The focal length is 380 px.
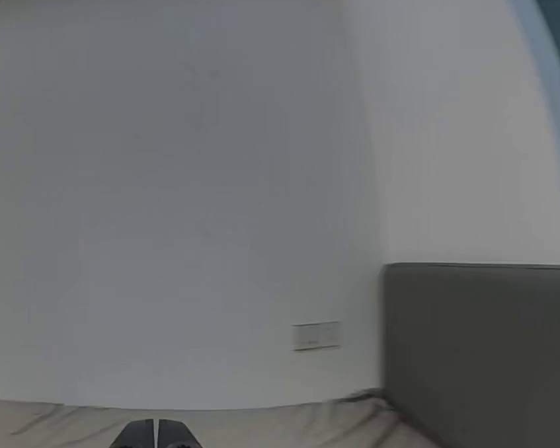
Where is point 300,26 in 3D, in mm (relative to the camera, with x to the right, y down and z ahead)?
(131, -820, 1466)

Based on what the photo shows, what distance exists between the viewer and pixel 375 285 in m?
1.396

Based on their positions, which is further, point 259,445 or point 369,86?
point 369,86

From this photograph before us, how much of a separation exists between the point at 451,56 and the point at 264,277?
36.40 inches

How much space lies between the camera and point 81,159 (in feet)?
4.032

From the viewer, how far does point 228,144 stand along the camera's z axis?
52.89 inches

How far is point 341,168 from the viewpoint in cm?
141.8

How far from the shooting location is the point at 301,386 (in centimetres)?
130.4

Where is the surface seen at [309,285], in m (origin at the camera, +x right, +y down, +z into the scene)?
(0.108, 0.215, 1.347)

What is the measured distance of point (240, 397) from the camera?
49.50 inches

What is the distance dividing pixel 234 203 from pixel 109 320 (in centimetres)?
61.3

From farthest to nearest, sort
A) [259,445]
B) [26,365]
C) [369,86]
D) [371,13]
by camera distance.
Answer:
[369,86], [371,13], [26,365], [259,445]

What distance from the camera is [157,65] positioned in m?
1.326

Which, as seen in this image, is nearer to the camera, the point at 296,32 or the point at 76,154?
the point at 76,154

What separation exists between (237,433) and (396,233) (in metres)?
0.867

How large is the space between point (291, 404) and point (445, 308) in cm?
67.4

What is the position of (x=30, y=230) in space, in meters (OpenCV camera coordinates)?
(-0.904, 0.008, 1.162)

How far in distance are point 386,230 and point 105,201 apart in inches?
41.11

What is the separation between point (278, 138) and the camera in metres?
1.383

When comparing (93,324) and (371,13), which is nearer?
(93,324)

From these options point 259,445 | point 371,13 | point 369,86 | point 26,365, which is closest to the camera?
point 259,445

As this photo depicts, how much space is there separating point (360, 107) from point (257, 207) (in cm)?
58.7

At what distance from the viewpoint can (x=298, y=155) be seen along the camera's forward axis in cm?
139.0
